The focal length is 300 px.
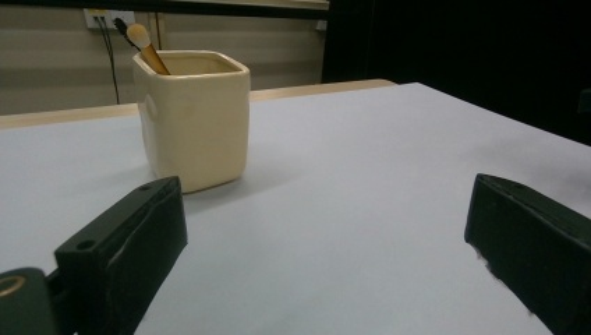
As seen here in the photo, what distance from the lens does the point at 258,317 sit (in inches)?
7.44

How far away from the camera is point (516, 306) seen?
218 millimetres

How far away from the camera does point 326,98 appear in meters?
0.555

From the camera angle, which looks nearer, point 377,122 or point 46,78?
point 377,122

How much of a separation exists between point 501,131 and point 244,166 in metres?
0.453

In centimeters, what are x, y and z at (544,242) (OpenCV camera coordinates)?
(5.5, 1.7, 6.7)

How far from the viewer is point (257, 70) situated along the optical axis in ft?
5.692

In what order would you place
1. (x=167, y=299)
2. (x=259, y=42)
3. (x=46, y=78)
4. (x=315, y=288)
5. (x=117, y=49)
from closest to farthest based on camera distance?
(x=167, y=299), (x=315, y=288), (x=46, y=78), (x=117, y=49), (x=259, y=42)

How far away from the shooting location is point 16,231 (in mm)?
223

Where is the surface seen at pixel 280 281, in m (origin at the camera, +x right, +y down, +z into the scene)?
(-0.011, 0.080, 0.214)

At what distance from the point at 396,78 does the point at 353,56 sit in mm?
251

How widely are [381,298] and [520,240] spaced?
158 mm

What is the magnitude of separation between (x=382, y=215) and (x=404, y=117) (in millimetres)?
280

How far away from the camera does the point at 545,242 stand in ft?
0.218

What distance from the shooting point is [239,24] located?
1531mm

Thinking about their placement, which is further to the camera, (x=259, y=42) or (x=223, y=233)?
(x=259, y=42)

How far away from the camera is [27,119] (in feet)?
1.327

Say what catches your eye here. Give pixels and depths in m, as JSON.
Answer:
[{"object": "cup", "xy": [194, 119], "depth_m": 0.239}]
